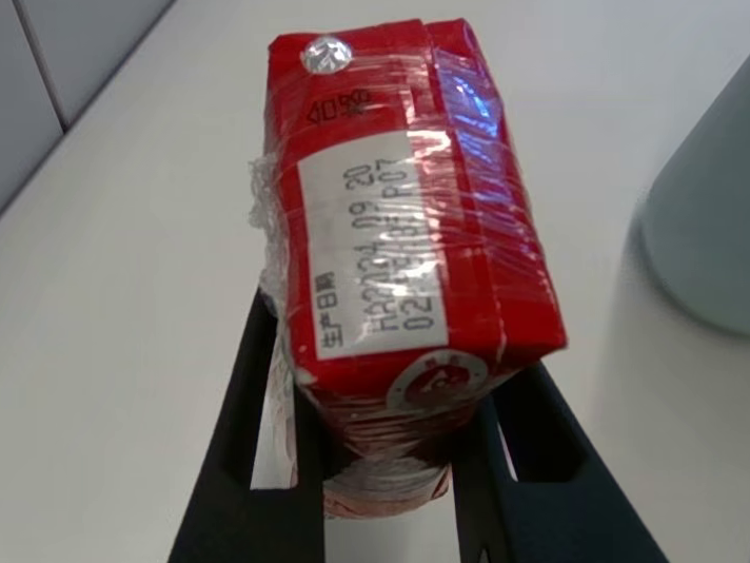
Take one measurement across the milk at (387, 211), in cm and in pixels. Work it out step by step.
Physical size ≈ 6.9 cm
Endpoints: (336, 32), (449, 430)
Size in the image = √((449 − 336)² + (430 − 32)²) = 414 px
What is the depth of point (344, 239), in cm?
9.7
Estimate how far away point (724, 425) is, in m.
0.20
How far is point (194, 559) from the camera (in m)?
0.09
